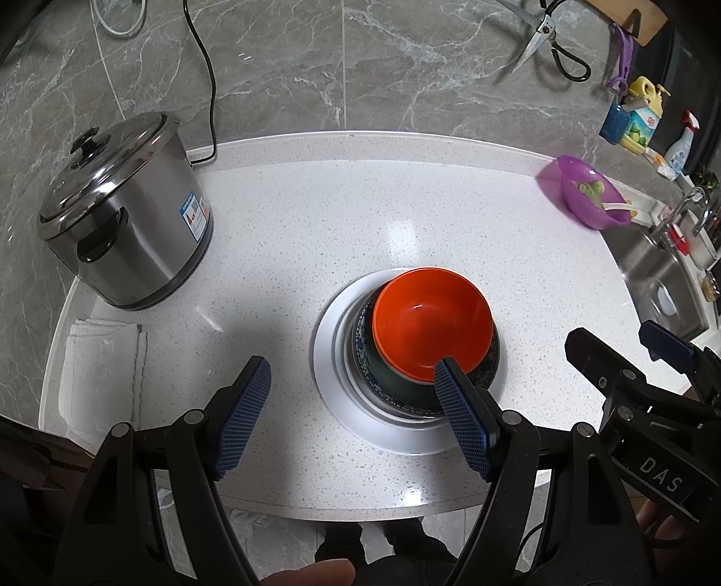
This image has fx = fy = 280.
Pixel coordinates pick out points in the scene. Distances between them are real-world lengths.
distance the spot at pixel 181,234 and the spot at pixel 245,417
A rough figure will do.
~30 cm
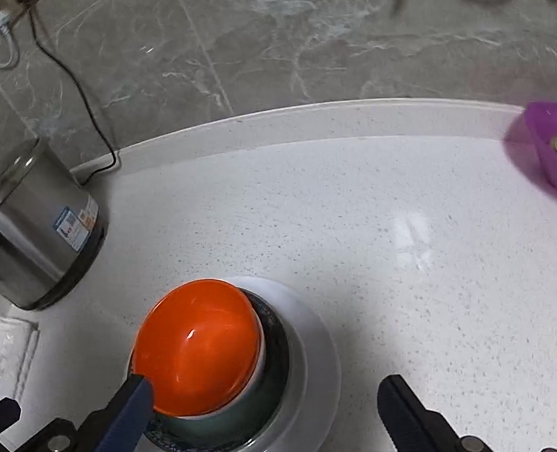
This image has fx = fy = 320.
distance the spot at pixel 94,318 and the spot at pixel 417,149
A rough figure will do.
~51 cm
